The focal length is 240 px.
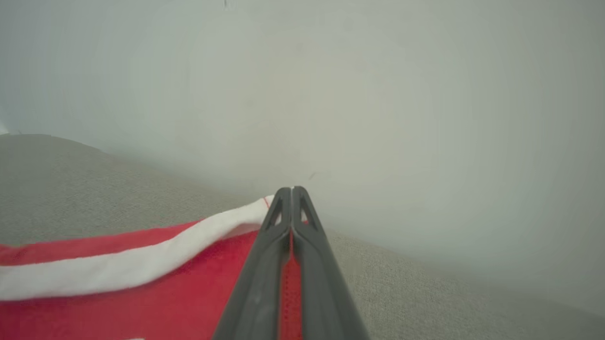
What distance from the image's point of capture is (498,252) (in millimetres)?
381

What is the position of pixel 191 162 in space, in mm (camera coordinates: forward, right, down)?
(543, -252, -17)

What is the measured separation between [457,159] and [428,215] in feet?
0.34

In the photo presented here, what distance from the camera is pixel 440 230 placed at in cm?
40.6

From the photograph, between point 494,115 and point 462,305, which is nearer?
point 462,305

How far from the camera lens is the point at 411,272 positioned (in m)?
0.24

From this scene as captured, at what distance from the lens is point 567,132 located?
28.9 cm

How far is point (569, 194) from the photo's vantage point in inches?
12.70

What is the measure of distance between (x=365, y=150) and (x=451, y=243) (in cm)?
22.1

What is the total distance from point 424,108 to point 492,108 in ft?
0.27

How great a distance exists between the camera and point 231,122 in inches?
18.52

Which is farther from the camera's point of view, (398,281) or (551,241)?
(551,241)

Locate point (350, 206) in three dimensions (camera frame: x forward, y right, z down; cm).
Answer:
(45.2, 9.2, 6.9)

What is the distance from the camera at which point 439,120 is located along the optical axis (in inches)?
14.15

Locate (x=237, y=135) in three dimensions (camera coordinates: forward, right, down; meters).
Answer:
(0.483, -0.129, -0.068)

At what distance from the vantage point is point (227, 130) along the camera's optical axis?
0.48 metres

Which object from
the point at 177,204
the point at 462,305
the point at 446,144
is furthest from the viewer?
the point at 446,144

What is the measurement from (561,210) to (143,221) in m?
0.56

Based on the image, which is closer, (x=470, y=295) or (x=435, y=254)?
(x=470, y=295)

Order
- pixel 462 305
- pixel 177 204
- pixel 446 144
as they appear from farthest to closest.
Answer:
pixel 446 144 → pixel 177 204 → pixel 462 305

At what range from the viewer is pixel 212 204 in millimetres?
306

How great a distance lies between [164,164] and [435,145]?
1.861 ft

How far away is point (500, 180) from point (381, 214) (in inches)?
7.32
